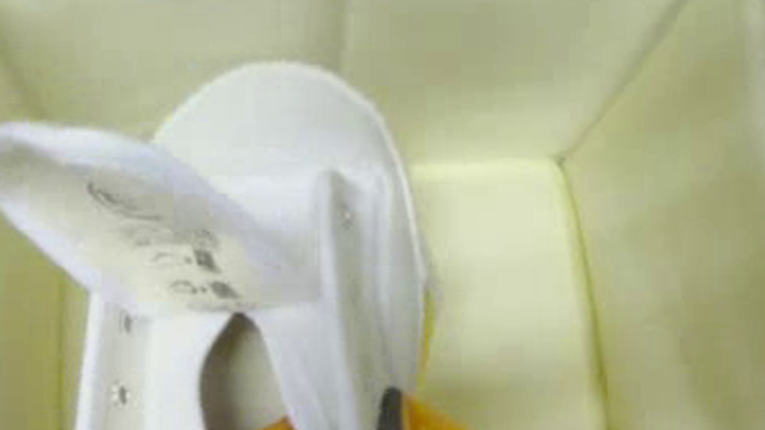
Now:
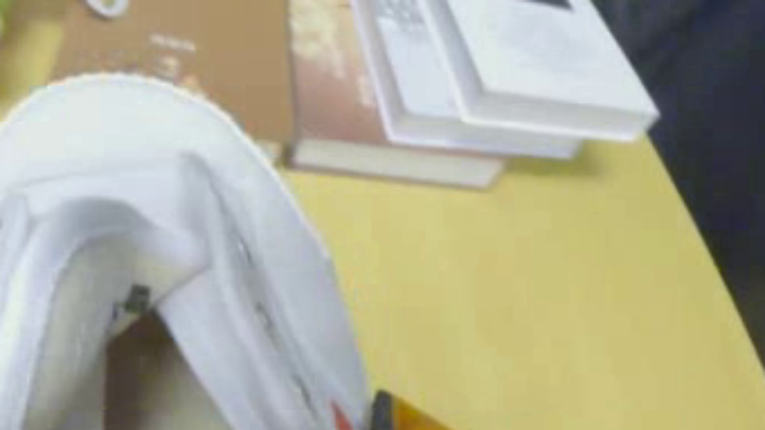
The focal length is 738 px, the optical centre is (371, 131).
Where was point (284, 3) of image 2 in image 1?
out of view
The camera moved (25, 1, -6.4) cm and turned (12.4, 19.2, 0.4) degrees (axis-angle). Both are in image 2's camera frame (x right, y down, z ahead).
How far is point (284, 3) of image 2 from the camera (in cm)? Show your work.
In image 1: out of view, so can't triangulate
Depth: about 60.6 cm
